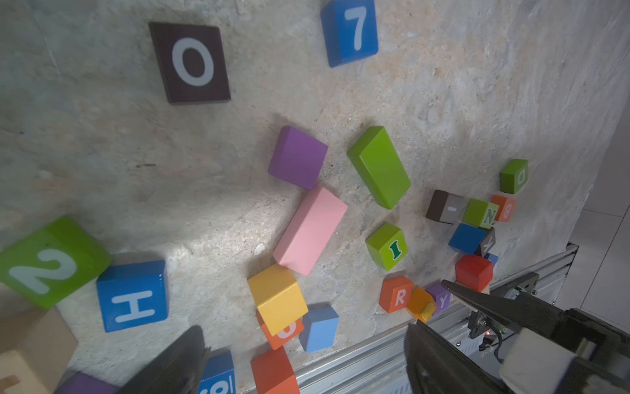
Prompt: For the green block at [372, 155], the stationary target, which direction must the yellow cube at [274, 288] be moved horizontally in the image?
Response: Right

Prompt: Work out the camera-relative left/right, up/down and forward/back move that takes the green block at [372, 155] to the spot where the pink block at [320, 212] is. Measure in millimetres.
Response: Left 39 millimeters; down 39 millimeters; back 7 millimeters

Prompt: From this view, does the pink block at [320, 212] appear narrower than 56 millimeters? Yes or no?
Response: Yes

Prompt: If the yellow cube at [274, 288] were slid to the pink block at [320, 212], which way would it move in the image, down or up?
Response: Up

